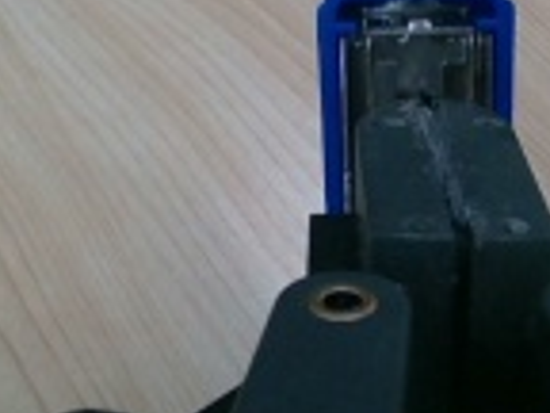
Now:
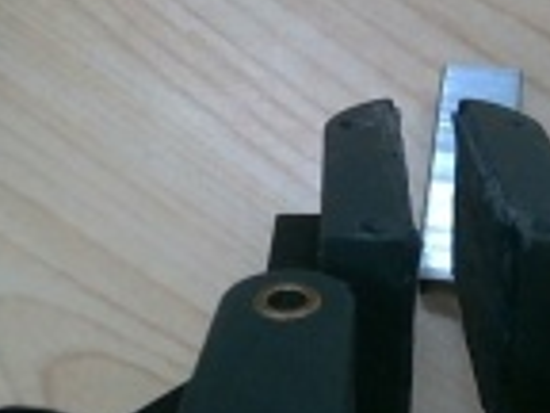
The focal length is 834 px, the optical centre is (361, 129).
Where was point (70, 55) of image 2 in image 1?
out of view
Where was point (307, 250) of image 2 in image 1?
on the gripper
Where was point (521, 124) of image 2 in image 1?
on the gripper
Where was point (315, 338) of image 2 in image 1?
on the gripper
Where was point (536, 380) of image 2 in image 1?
on the gripper
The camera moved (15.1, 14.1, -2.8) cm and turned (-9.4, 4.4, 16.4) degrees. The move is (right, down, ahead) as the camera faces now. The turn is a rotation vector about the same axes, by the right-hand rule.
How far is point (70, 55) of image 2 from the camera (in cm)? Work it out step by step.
Same point in image 1: out of view, so can't triangulate
Estimated depth ≈ 15.5 cm
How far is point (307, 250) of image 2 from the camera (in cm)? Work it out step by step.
Same point in image 1: it moves with the camera, so can't triangulate
Estimated depth ≈ 8.4 cm
